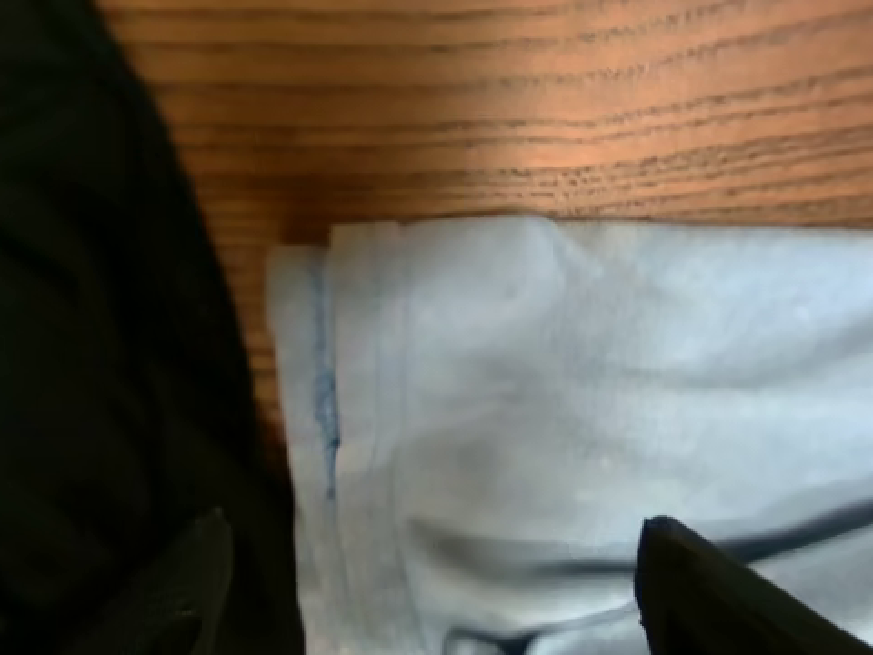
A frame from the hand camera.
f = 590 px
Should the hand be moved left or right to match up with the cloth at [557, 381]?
Right
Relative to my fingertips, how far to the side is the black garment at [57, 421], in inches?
Left 3.8 inches
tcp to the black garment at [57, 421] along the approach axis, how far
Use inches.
2.1 inches
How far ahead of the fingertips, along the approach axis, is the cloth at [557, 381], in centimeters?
6.4 centimeters
